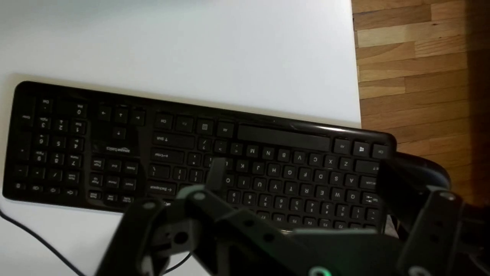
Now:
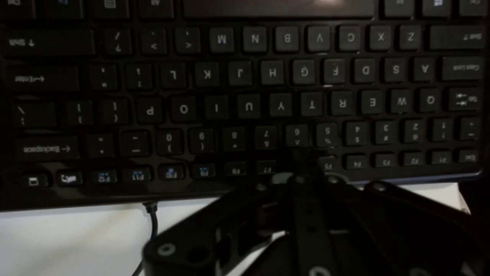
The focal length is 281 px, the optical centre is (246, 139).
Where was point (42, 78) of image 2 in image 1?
[167, 155]
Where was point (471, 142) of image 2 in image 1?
[372, 222]
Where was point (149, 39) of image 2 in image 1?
[218, 145]
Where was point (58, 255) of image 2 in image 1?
hidden
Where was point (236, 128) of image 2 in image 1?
[251, 193]
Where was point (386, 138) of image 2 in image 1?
[326, 212]
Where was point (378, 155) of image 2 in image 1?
[321, 220]
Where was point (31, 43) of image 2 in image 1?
[166, 139]
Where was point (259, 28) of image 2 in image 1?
[271, 148]
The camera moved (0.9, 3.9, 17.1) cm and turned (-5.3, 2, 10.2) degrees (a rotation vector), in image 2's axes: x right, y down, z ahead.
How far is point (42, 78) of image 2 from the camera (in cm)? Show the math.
Same point in image 1: (167, 155)
Lens distortion: small
Corrected for the turn = (167, 155) rotated by (5.3, -2, -10.2) degrees = (158, 144)
Parallax in x = 158 - 42 = 116 px
Pixels from centre = 158 - 246 = -88 px
Depth = (focal length * move right - pixels from centre * move ahead) / parallax = (281 * 0.9 - (-88) * 17.1) / 116 = (252.9 - (-1504.8)) / 116 = 1757.7 / 116 = 15.2 cm
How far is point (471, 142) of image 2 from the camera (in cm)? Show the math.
Same point in image 1: (372, 222)
Lens distortion: small
Corrected for the turn = (372, 222) rotated by (5.3, -2, -10.2) degrees = (368, 172)
Parallax in x = 368 - 471 = -103 px
Pixels from centre = 368 - 246 = 122 px
Depth = (focal length * move right - pixels from centre * move ahead) / parallax = (281 * 0.9 - 122 * 17.1) / (-103) = (252.9 - 2086.2) / (-103) = -1833.3 / (-103) = 17.8 cm
